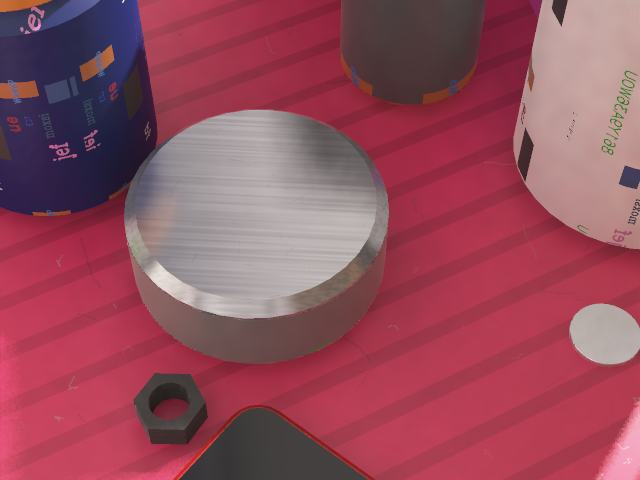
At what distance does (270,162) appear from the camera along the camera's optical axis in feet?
1.25

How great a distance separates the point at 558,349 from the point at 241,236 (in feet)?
0.36

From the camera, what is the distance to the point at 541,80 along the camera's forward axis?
14.88 inches

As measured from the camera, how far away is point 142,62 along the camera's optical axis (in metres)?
0.39

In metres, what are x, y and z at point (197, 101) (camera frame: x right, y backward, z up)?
(-0.047, -0.444, 0.053)

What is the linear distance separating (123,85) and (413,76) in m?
0.11

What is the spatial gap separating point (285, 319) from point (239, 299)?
0.61 inches

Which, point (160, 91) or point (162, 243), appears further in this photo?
point (160, 91)

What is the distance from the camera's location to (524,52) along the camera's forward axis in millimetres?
461

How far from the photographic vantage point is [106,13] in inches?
13.82

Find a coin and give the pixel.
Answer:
(605, 335)

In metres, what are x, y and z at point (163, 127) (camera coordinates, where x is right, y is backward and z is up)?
(-0.059, -0.436, 0.042)

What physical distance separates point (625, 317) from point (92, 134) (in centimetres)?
18.5

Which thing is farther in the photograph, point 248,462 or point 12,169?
point 12,169

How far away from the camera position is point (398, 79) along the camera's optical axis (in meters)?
0.43

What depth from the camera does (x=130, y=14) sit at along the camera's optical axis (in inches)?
14.46

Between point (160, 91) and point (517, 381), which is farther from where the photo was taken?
point (160, 91)

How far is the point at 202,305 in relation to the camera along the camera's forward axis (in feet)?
1.15
